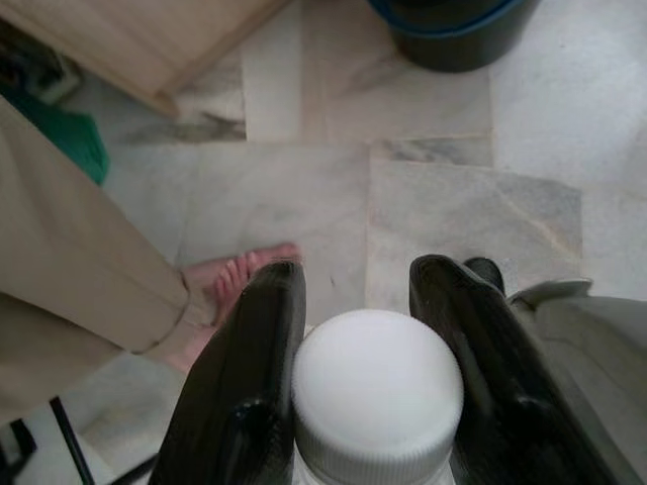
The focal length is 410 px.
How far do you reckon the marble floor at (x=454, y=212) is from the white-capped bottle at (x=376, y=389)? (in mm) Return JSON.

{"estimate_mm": 615}

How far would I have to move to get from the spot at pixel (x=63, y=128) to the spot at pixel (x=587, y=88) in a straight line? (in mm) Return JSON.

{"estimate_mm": 940}

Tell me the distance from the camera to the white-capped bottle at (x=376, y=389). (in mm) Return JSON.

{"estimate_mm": 63}

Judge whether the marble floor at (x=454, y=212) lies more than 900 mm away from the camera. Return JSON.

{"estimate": false}

